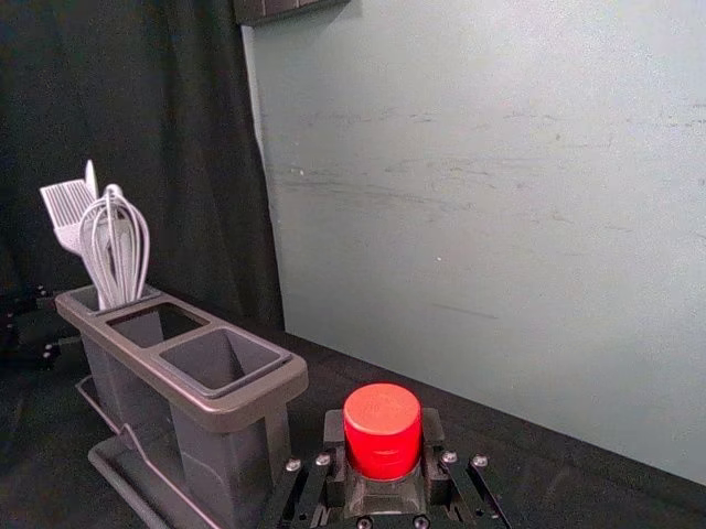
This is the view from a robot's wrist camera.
lens-to-point 663,395 distance: 60.7 centimeters
point 533,83 depth from viewpoint: 59.7 centimeters
point 565,403 distance from viewpoint: 70.0 centimeters
measured depth of point 340,157: 83.8 centimeters
camera range to point 293,431: 43.8 centimeters
nearer item, point 662,203 vs point 281,115: point 662,203
